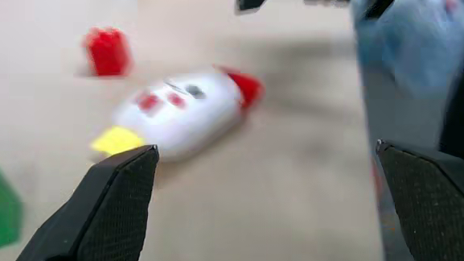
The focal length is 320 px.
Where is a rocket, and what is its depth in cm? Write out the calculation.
Pixel: (179, 109)
Endpoints: (154, 83), (199, 149)
Span in pixels = √((199 - 154)² + (149 - 83)²) = 80 px
Actual span ≈ 5.8 cm
Distance = focal length × actual span / span in pixels = 320 × 5.8 / 80 = 23.2 cm
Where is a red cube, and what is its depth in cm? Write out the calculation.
Pixel: (108, 51)
Endpoints: (106, 27), (108, 76)
Span in pixels = √((108 - 106)² + (76 - 27)²) = 49 px
Actual span ≈ 4.7 cm
Distance = focal length × actual span / span in pixels = 320 × 4.7 / 49 = 30.7 cm
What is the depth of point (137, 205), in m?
0.08
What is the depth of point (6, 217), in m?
0.17
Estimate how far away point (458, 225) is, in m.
0.07
